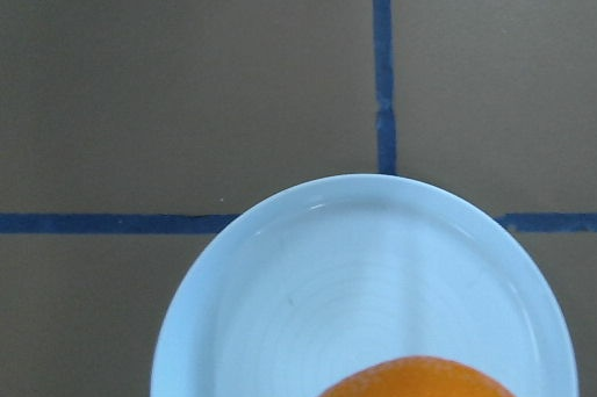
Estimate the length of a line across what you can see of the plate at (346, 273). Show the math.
Real span ~ 18.6 cm
Edge pixels: (172, 301), (554, 298)
Span in the image = sqrt((554 - 172)**2 + (301 - 298)**2) = 382 px
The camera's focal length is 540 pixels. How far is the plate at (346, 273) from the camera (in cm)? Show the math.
Depth = focal length * real span / span in the image = 540 * 18.6 / 382 = 26.3 cm
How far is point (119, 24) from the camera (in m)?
0.298
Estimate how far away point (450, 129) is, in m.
0.288
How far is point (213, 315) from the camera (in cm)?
26.2
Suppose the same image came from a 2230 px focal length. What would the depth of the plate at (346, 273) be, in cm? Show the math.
Depth = focal length * real span / span in the image = 2230 * 18.6 / 382 = 108.6 cm
